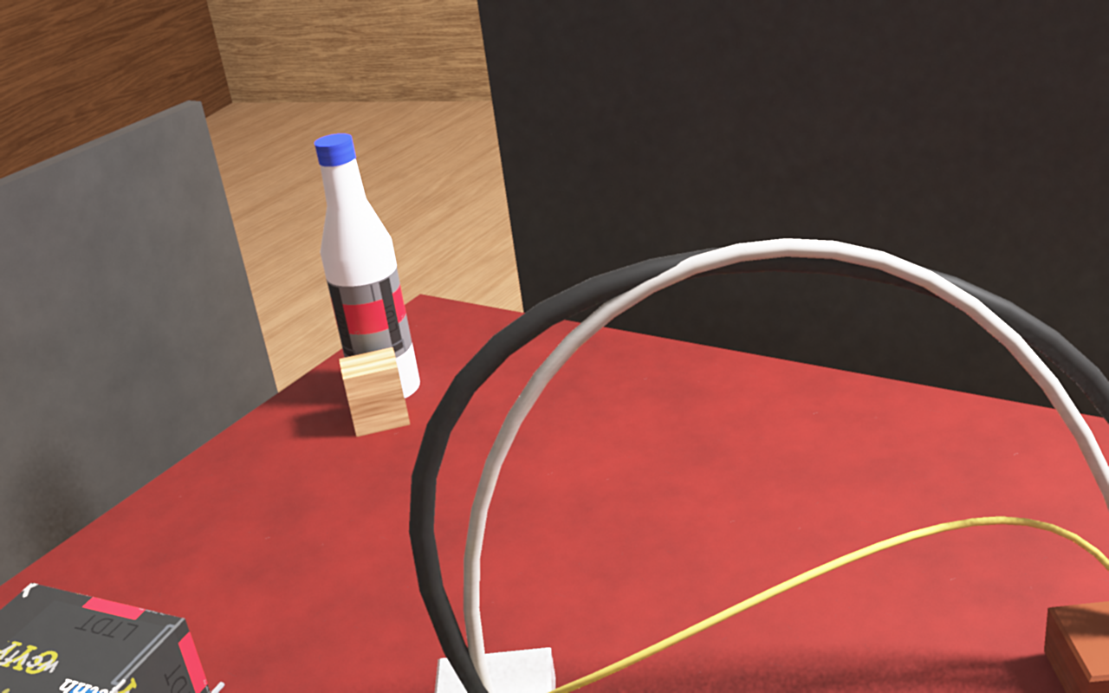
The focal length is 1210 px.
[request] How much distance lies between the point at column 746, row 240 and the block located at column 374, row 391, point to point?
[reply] In the real scene, the point at column 746, row 240 and the block located at column 374, row 391 are separated by 0.43 metres, point to point.
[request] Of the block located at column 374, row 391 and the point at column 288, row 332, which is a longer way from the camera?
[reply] In this photo, of the block located at column 374, row 391 and the point at column 288, row 332, the more distant one is the point at column 288, row 332.
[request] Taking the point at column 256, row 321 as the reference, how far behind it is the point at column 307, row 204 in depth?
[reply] The camera's distance to the point at column 307, row 204 is greater than its distance to the point at column 256, row 321 by 2.28 metres.
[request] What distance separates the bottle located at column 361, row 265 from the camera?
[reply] The depth at the bottle located at column 361, row 265 is 0.99 metres.
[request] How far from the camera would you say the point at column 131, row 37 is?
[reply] The point at column 131, row 37 appears at a camera distance of 4.29 metres.
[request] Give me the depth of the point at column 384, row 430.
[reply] From the lens, the point at column 384, row 430 is about 1.02 metres away.
